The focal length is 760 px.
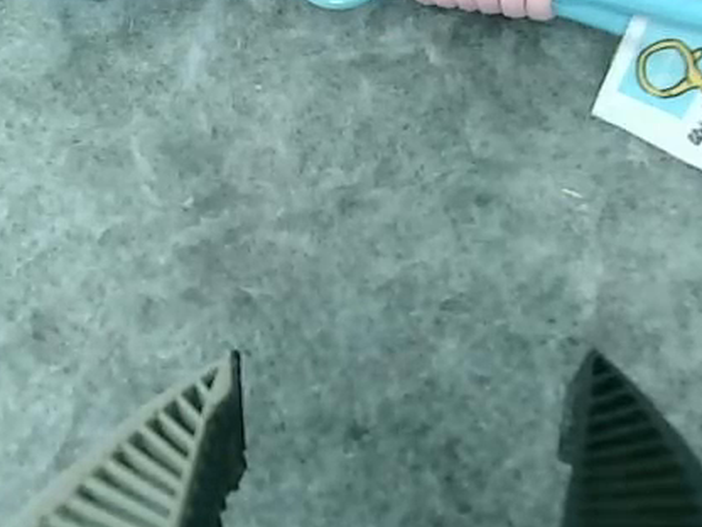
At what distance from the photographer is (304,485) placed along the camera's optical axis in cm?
14.3

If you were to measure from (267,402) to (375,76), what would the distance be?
0.07 m

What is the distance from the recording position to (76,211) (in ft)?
0.52

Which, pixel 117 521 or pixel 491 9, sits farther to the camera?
pixel 491 9

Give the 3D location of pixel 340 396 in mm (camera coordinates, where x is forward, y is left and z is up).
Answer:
(146, 2, -26)

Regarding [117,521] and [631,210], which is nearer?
[117,521]

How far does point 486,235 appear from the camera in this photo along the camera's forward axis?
0.495ft

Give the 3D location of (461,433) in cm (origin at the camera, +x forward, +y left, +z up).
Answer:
(14.3, -2.1, -3.2)

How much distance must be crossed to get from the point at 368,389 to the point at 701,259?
0.07 meters

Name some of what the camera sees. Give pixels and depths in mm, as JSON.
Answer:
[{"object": "small white tag", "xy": [684, 73], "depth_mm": 149}]

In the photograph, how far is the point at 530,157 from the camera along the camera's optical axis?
15.4 cm

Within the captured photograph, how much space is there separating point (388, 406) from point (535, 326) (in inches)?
1.26

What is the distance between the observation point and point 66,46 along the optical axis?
165mm

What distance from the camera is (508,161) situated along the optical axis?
154mm

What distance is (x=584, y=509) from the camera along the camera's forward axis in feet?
0.31

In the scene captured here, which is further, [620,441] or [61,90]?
[61,90]

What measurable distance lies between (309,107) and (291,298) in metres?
0.04

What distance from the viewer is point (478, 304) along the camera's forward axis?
14.8 cm
